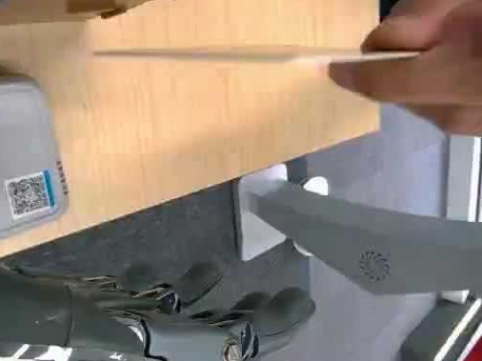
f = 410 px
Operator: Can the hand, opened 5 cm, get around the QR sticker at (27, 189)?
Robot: yes
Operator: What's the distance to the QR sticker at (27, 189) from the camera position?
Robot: about 9.1 in
